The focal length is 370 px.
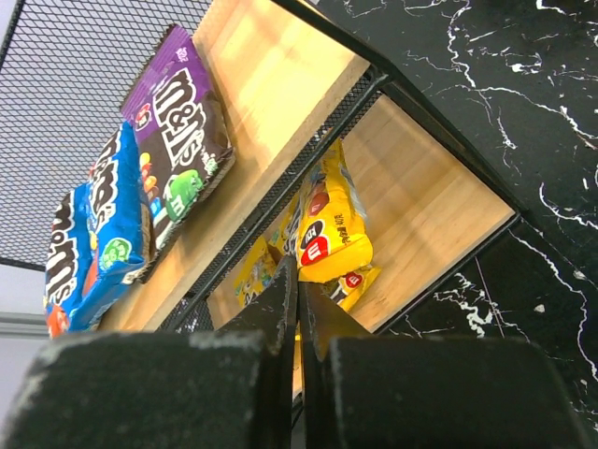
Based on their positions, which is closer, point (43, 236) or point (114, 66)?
point (114, 66)

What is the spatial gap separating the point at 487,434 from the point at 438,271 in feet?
0.725

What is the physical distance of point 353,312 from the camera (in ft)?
0.300

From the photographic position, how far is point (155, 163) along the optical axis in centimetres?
16.1

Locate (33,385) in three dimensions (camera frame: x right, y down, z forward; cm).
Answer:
(-2.3, 1.3, 3.0)

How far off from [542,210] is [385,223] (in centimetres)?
10.0

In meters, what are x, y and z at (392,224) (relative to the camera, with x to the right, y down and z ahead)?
(0.066, -0.003, 0.268)

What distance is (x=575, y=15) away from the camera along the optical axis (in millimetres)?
232

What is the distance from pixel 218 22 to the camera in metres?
0.203

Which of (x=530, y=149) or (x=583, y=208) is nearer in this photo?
(x=583, y=208)

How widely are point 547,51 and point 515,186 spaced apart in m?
0.093

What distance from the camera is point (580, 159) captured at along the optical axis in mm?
209

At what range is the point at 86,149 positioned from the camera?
266 mm

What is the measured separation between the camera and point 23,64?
218 mm

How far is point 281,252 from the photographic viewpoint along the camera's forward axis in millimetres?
318

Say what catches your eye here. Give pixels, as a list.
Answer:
- tilted yellow bag (329, 229)

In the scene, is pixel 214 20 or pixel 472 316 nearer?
pixel 214 20

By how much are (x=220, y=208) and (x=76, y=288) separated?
11.5 centimetres
